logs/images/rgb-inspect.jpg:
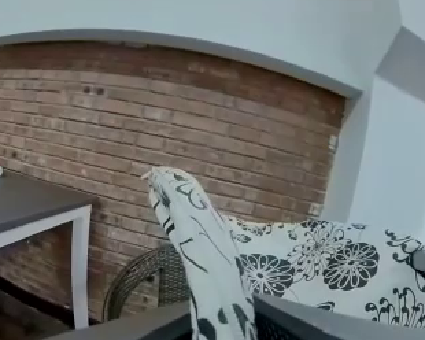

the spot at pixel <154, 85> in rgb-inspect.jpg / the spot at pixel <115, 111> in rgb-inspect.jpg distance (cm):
19.9
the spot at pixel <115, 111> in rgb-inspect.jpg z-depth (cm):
86.5
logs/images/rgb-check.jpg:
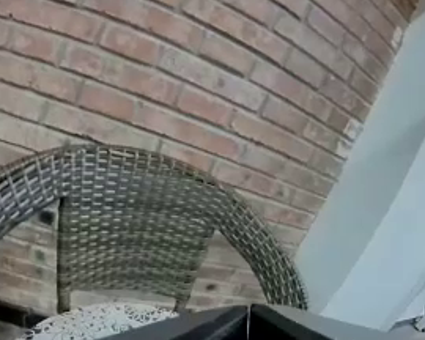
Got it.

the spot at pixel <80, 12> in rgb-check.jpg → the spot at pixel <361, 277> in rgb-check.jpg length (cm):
86.7
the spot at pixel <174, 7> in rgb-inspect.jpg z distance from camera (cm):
71.6
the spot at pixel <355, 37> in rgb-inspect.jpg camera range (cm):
68.2
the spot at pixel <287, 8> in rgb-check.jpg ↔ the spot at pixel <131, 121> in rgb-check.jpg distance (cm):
41.3
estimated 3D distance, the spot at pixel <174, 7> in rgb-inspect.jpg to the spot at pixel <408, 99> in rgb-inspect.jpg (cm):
101.5
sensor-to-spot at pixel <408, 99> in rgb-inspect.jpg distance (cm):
61.8
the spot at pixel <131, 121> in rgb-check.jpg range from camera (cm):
48.1
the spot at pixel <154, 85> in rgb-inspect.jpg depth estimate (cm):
85.9
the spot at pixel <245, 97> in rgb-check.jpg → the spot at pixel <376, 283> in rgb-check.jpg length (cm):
62.4
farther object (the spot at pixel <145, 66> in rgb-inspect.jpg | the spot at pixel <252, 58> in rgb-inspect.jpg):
spot at pixel <145, 66> in rgb-inspect.jpg
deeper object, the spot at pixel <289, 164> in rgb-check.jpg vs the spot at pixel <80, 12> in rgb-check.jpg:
spot at pixel <289, 164> in rgb-check.jpg
